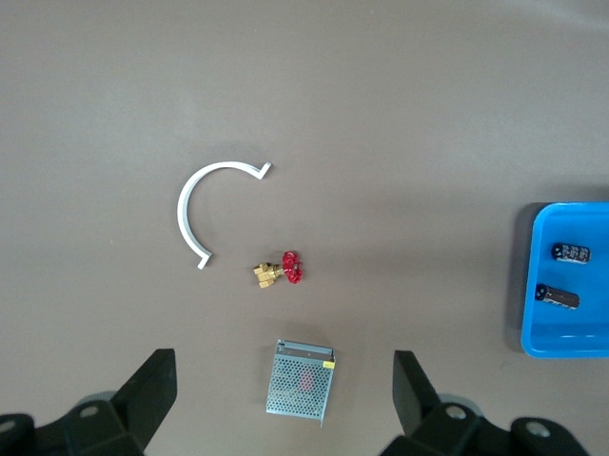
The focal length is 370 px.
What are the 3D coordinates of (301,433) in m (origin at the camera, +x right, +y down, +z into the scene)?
(-0.012, 0.369, 0.669)

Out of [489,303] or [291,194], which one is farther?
[489,303]

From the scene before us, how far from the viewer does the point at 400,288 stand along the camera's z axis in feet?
2.044

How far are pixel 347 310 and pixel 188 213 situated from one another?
309 mm

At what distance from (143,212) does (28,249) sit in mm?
203

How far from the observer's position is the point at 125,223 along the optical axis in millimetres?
596

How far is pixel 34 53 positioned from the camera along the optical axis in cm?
54.7

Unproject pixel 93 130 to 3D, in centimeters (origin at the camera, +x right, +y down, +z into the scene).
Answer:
(-33.2, -15.8, 56.9)

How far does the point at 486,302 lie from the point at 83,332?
695 millimetres

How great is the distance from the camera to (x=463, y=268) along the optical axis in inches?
24.38

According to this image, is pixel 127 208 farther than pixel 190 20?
Yes

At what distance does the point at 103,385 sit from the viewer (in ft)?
2.115

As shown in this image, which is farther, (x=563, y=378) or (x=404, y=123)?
(x=563, y=378)

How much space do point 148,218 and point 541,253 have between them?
0.653 m

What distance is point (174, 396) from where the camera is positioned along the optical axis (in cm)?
15.1

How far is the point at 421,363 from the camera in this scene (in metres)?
0.648

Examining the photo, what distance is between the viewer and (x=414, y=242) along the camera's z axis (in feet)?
2.000
